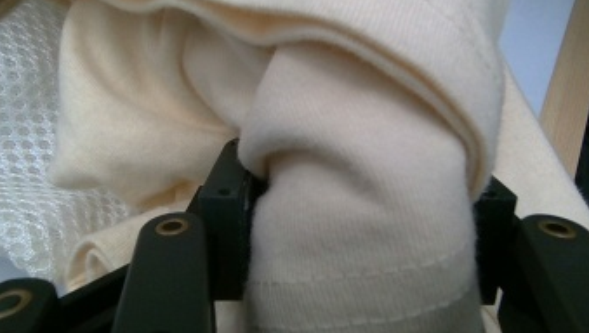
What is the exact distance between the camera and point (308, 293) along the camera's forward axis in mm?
69

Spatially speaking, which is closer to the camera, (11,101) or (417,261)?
(417,261)

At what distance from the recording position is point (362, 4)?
0.07 metres

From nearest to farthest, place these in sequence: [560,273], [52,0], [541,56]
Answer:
1. [560,273]
2. [52,0]
3. [541,56]

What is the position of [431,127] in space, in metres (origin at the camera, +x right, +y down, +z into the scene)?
(0.025, -0.007, 0.068)

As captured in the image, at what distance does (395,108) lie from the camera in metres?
0.07

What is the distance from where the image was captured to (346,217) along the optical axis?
67 mm

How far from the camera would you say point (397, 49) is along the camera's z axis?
0.209 ft

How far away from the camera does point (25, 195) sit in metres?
0.11

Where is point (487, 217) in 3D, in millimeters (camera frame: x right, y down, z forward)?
(40, 11, 78)

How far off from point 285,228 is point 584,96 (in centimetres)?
22.4

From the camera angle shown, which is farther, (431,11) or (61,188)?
(61,188)

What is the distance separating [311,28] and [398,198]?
0.03 metres

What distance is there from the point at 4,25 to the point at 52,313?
3.71 inches

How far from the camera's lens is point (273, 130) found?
0.07 metres

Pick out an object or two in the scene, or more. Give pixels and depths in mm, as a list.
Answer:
- garment (367, 212): 66 mm

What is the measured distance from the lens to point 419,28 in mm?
65
